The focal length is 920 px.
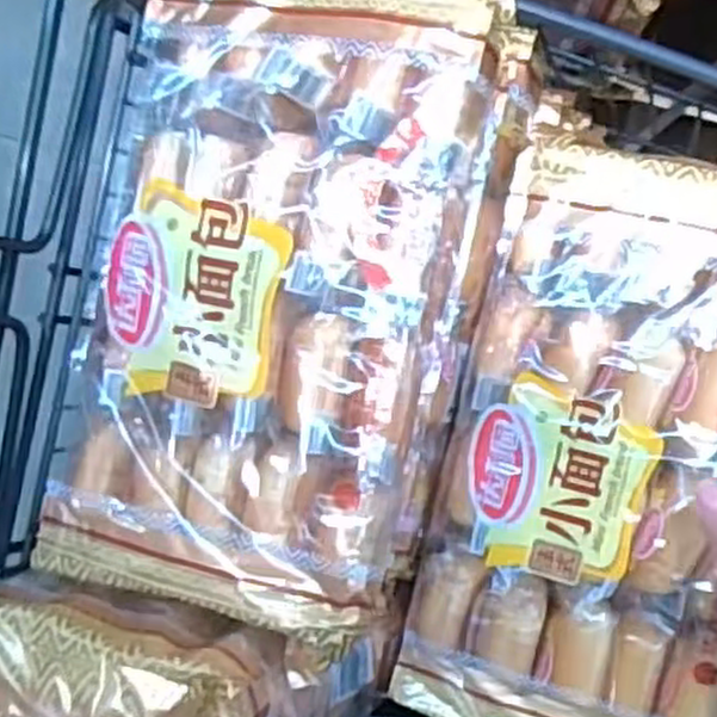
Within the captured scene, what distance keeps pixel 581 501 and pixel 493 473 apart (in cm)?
5.3

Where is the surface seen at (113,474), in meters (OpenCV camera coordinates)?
(-0.132, 0.063, 0.505)

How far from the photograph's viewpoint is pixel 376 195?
0.462 metres

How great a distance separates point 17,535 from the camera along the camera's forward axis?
52.9cm

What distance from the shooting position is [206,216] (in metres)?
0.481

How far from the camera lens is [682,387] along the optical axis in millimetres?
498

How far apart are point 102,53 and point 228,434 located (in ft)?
0.699

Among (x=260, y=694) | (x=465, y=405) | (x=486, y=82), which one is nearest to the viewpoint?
(x=260, y=694)

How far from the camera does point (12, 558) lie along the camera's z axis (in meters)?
0.530

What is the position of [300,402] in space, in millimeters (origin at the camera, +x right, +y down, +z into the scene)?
(-30, 24, 482)

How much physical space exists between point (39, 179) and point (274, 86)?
0.424 ft

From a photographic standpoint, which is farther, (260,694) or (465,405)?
(465,405)

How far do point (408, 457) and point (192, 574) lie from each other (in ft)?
0.419

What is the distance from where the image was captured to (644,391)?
1.638 ft

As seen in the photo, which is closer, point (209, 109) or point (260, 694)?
point (260, 694)

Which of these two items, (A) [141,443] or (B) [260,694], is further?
(A) [141,443]

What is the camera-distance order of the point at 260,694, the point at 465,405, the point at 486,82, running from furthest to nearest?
1. the point at 465,405
2. the point at 486,82
3. the point at 260,694

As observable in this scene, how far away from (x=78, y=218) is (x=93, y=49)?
0.088m

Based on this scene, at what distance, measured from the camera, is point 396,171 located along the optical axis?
0.460 m

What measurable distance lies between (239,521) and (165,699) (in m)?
0.099

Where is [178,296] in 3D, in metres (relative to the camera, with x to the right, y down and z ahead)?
(-0.093, -0.031, 0.487)

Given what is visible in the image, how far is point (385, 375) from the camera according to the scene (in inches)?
18.15

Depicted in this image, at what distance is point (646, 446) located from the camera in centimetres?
49.7
